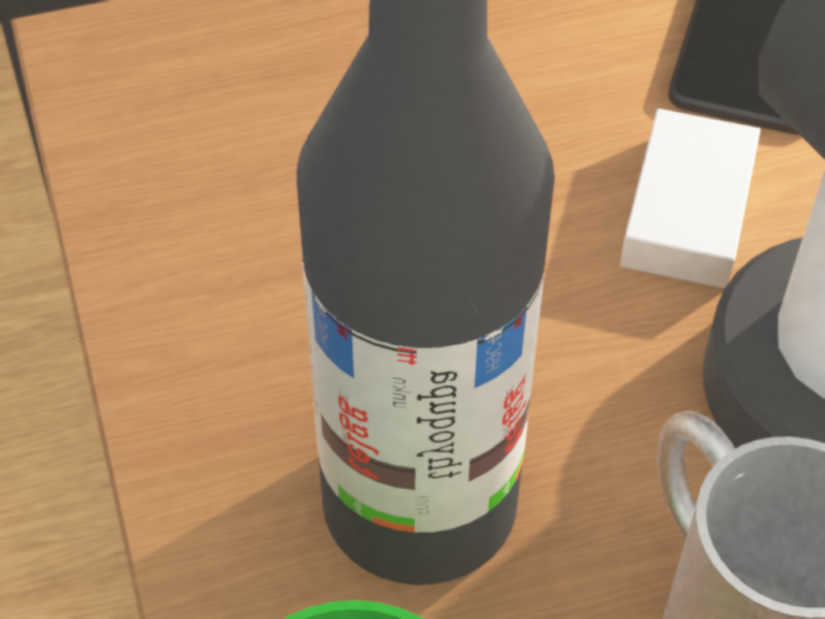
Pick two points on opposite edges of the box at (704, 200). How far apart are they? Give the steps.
Actual size ≈ 4.6 cm
Edges: (637, 187), (743, 208)
Apparent size = √((743 - 637)² + (208 - 187)²) = 108 px
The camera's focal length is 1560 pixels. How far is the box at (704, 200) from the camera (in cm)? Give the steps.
Distance from the camera = focal length · actual size / apparent size = 1560 · 4.6 / 108 = 66.4 cm
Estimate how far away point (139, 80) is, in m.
0.744
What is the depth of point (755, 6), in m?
0.766
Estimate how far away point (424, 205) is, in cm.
42.4
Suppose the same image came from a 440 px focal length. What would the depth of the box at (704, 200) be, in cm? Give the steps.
Distance from the camera = focal length · actual size / apparent size = 440 · 4.6 / 108 = 18.7 cm
